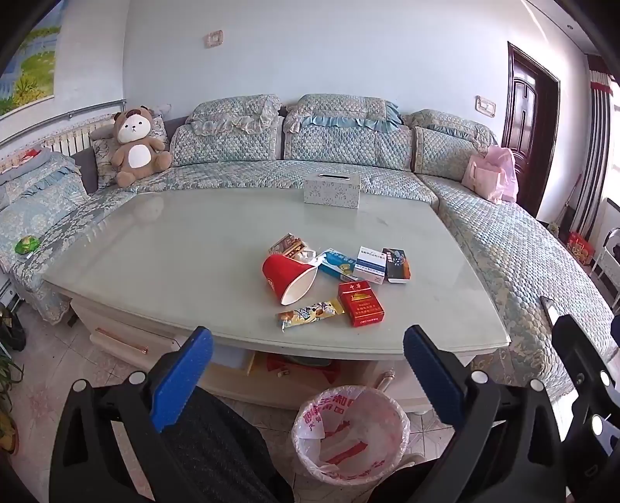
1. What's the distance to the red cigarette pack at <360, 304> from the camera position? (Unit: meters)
The depth is 0.401 m.
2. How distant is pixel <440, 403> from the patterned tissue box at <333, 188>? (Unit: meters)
Roughly 0.744 m in a straight line.
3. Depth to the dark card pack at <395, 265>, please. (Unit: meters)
0.484 m.
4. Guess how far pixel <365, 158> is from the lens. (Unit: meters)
Its depth is about 1.509 m.
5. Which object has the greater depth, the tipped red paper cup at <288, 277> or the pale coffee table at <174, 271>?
My answer is the pale coffee table.
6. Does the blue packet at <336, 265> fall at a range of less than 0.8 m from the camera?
Yes
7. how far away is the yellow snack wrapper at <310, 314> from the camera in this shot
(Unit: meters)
Estimated at 0.384 m.
